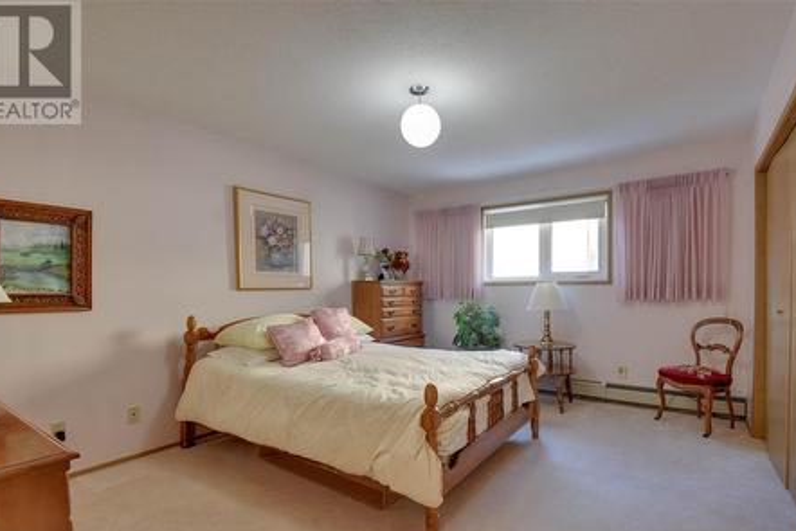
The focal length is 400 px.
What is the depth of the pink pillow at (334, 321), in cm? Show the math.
Edges: (311, 317), (352, 317)
Real size ≈ 37.0 cm
Apparent size = 352 - 311 = 41 px
Depth = focal length · real size / apparent size = 400 · 37.0 / 41 = 361.0 cm
